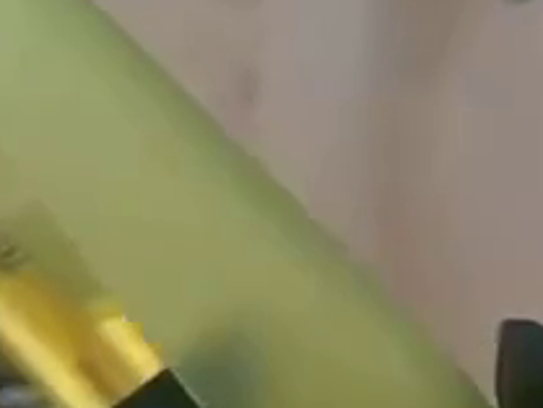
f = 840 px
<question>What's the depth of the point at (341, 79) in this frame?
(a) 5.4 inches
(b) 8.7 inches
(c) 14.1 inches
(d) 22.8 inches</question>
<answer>(c) 14.1 inches</answer>
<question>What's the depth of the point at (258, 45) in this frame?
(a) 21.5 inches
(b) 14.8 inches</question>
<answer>(b) 14.8 inches</answer>
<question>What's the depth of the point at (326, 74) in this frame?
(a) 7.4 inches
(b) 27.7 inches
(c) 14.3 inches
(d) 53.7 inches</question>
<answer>(c) 14.3 inches</answer>
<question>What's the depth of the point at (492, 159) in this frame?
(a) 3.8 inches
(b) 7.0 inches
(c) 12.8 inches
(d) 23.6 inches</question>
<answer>(c) 12.8 inches</answer>
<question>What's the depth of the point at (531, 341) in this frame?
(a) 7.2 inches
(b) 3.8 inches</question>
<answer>(b) 3.8 inches</answer>
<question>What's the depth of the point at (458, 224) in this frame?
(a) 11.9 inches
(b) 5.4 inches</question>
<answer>(a) 11.9 inches</answer>
